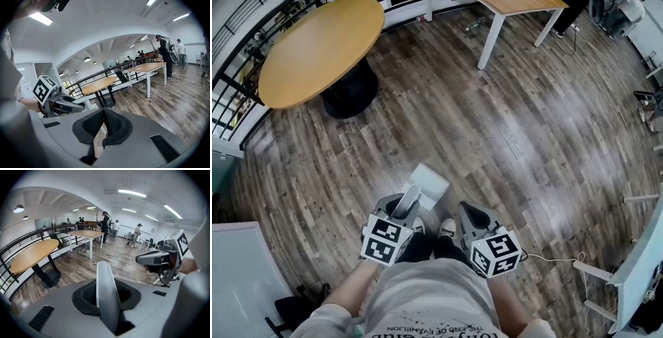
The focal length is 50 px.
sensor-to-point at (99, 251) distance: 208 centimetres
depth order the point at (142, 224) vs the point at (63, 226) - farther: The point at (142, 224)
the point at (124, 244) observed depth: 372 centimetres
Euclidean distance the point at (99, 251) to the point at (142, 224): 599 centimetres
